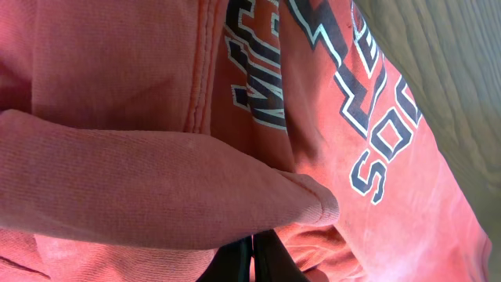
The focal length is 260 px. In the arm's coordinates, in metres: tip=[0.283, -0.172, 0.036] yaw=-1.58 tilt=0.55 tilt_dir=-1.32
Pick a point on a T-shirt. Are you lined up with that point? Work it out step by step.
T-shirt: pixel (182, 103)
Going straight down, the gripper lands at: (216, 193)
Error right in the image ≈ -0.015 m
Error up in the image ≈ 0.046 m
Image right, in the arm's axes = (cos(yaw), sin(yaw)) = (cos(-1.58), sin(-1.58)) = (-0.009, -1.000)
Image up, in the arm's axes = (-sin(yaw), cos(yaw)) = (1.000, -0.009)
Move = error right × image right + error up × image up = -0.015 × (-0.009, -1.000) + 0.046 × (1.000, -0.009) = (0.046, 0.015) m
New position = tip + move = (0.283, -0.172) + (0.046, 0.015) = (0.329, -0.157) m
Length of the move = √(0.046² + 0.015²) = 0.048 m
Lined up (within 0.02 m)? 0.048 ≥ 0.02, so no
